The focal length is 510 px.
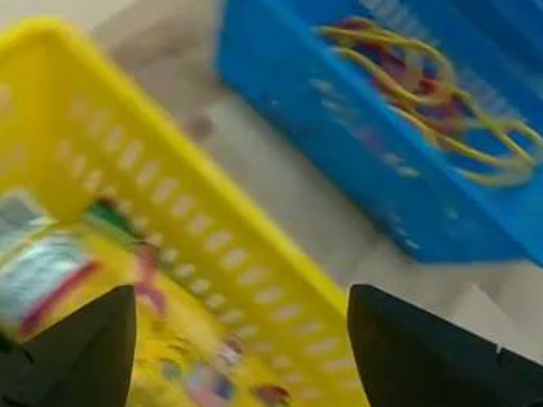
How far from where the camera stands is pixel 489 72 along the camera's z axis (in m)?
0.250

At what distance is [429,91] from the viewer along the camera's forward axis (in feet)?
0.798

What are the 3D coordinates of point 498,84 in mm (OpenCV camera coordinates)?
(104, -55, 251)

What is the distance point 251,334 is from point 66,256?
0.197 feet

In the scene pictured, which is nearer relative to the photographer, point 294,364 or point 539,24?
point 294,364

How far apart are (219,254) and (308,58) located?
73 mm

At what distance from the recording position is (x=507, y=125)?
0.809 ft

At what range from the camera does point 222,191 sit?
0.423 feet

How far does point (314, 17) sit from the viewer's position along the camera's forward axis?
0.812ft

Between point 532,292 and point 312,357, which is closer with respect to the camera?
point 312,357

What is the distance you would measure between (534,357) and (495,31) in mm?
144

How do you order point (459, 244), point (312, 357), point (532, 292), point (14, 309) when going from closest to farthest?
point (14, 309)
point (312, 357)
point (459, 244)
point (532, 292)

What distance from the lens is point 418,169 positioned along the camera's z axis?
174 mm

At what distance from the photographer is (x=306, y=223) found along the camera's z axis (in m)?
0.208

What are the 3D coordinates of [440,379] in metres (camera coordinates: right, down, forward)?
(0.025, 0.026, 0.078)

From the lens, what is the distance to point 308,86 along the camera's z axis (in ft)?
0.591

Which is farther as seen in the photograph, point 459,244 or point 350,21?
point 350,21

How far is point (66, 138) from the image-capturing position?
5.83 inches

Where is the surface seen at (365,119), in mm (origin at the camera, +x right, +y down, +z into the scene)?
(30, -28, 173)

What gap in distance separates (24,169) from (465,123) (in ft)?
0.631

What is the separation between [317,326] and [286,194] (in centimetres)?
8.1

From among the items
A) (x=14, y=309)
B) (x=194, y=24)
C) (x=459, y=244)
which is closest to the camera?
(x=14, y=309)
